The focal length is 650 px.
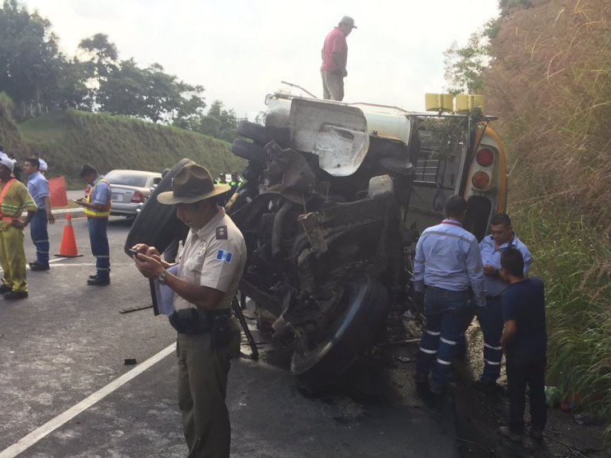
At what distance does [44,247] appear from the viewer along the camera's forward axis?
9.89 m

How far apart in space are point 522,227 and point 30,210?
20.3ft

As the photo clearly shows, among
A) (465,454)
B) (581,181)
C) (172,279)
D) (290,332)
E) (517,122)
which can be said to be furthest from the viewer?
(517,122)

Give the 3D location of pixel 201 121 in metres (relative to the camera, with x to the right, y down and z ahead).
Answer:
(-11.07, -11.41, 70.43)

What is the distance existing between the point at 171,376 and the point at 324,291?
4.81 ft

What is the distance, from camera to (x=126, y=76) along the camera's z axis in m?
57.0

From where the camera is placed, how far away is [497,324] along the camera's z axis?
5.73 metres

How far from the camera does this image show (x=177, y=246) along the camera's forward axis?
6278mm

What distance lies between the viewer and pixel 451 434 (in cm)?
448

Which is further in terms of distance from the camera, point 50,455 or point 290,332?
point 290,332

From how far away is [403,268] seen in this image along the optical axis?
234 inches

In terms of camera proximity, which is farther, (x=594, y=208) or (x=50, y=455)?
(x=594, y=208)

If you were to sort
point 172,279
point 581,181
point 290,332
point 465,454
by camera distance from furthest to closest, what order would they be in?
point 581,181 > point 290,332 > point 465,454 > point 172,279

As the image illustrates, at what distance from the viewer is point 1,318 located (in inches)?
279

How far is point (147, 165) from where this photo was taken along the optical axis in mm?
49428

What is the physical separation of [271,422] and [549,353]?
260 cm

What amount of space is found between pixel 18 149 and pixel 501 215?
1407 inches

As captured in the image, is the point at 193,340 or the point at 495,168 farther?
the point at 495,168

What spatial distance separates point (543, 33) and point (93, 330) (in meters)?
6.69

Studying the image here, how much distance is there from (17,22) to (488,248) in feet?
142

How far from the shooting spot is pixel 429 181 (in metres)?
7.26

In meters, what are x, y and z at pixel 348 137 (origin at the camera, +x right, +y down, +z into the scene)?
(0.40, -0.85, 6.06)

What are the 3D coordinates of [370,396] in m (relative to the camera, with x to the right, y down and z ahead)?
(0.52, 1.34, 5.24)
